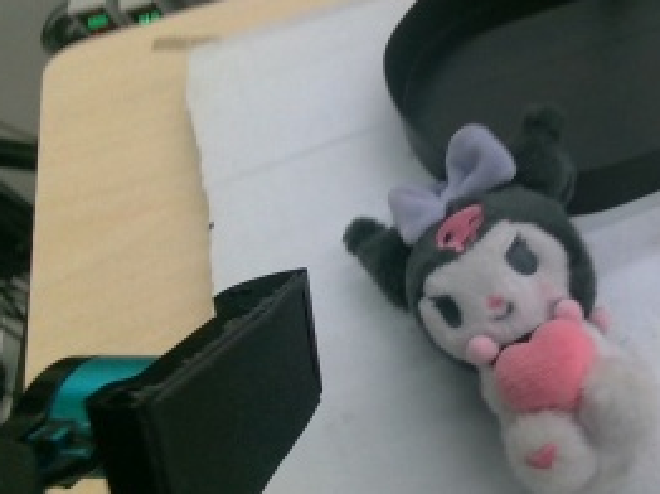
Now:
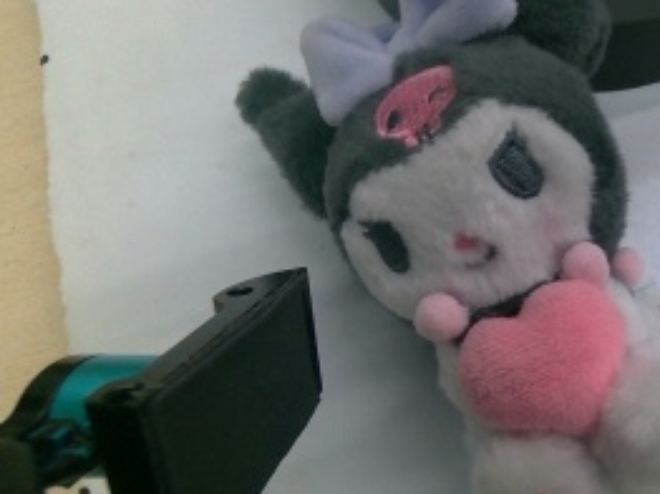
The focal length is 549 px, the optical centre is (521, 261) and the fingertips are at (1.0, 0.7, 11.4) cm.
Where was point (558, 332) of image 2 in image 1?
[551, 345]
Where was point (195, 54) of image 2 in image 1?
[309, 214]
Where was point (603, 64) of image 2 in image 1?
[573, 197]
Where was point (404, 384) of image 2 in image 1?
[462, 420]
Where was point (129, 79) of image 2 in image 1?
[266, 233]
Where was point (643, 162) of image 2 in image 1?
[613, 259]
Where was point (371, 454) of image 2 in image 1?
[441, 470]
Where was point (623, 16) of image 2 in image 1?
[586, 166]
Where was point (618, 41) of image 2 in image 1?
[582, 182]
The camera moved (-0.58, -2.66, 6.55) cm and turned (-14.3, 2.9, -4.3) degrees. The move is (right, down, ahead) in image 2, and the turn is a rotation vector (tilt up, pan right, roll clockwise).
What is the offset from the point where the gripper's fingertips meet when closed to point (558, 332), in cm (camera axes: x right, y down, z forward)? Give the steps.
In image 1: (551, 345)
Lens distortion: small
With the camera's turn undone = (551, 345) rotated by (14.3, -2.9, 4.3) degrees = (522, 208)
Parallax in y = 208 - 332 = -124 px
Pixels from centre = 208 - 261 = -53 px
Depth = (focal length * move down - pixels from centre * move ahead) / parallax = (549 * (-2.66) - (-53) * 6.55) / (-124) = (-1460.34 - (-347.15)) / (-124) = -1113.19 / (-124) = 9.0 cm
Right of the camera = (x - centre x) * depth / focal length = (558 - 521) * 9.0 / 549 = 0.6 cm
Down from the camera = (y - centre y) * depth / focal length = (332 - 261) * 9.0 / 549 = 1.2 cm
Offset = (right, down, depth) - fingertips = (0.6, 1.2, 9.0) - (1.0, 0.7, 11.4) = (-0.4, 0.5, -2.4) cm
Between the fingers? yes
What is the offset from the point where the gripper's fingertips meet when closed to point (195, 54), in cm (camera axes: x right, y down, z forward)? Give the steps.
In image 1: (309, 214)
Lens distortion: small
With the camera's turn undone = (309, 214) rotated by (14.3, -2.9, 4.3) degrees = (272, 49)
Parallax in x = 272 - 195 = 77 px
Pixels from centre = 272 - 521 = -249 px
Depth = (focal length * move right - pixels from centre * move ahead) / parallax = (549 * (-0.58) - (-249) * 6.55) / 77 = (-318.42 - (-1630.95)) / 77 = 1312.53 / 77 = 17.0 cm
Right of the camera = (x - centre x) * depth / focal length = (195 - 521) * 17.0 / 549 = -10.1 cm
Down from the camera = (y - centre y) * depth / focal length = (54 - 261) * 17.0 / 549 = -6.4 cm
Offset = (right, down, depth) - fingertips = (-10.1, -6.4, 17.0) - (1.0, 0.7, 11.4) = (-11.1, -7.1, 5.6) cm
Between the fingers? no
